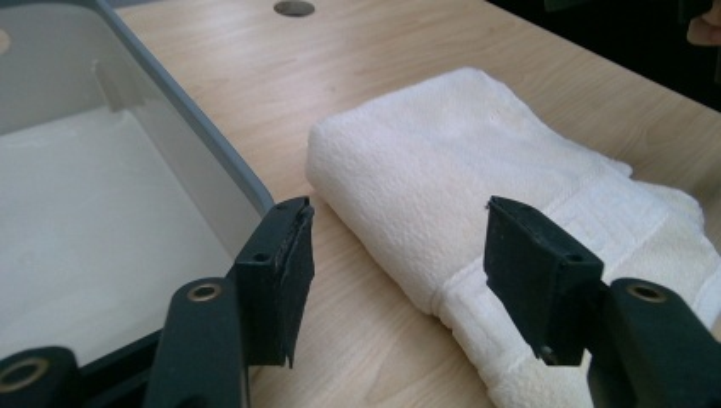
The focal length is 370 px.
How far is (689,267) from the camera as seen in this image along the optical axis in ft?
0.653

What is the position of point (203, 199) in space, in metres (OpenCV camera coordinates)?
(-0.090, -0.003, 0.209)

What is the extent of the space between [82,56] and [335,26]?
25.5 cm

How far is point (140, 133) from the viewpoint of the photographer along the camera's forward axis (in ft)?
0.889

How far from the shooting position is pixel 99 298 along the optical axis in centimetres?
19.0

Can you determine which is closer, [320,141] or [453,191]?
[453,191]

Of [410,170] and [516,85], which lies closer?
[410,170]

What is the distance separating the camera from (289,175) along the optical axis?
26.4 cm

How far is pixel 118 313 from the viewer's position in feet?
0.611

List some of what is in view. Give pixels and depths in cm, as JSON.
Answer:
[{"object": "towel", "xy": [476, 196], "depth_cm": 18.7}, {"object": "bin", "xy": [92, 211], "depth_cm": 22.4}]

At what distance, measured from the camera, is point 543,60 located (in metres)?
0.411

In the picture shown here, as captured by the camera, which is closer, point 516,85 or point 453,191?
point 453,191

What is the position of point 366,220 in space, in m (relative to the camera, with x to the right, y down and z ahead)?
(0.003, 0.008, 0.195)

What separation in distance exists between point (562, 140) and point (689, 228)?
8.7cm

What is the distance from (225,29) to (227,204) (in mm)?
302

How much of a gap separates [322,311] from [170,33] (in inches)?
13.61

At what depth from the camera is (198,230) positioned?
0.725 feet

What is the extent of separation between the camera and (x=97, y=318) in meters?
0.184
